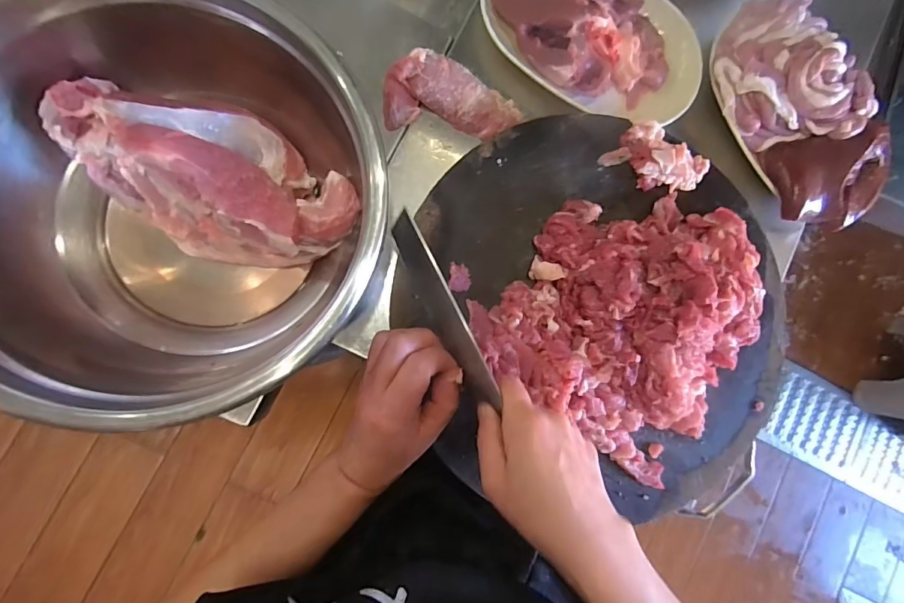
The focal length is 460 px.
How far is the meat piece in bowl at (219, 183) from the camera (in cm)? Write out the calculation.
Edge pixels: (56, 82), (314, 260)
True size: about 23.4 cm
Apparent size = sqrt((314 - 56)^2 + (260 - 82)^2) = 313 px
Depth = focal length * true size / apparent size = 460 * 23.4 / 313 = 34.4 cm
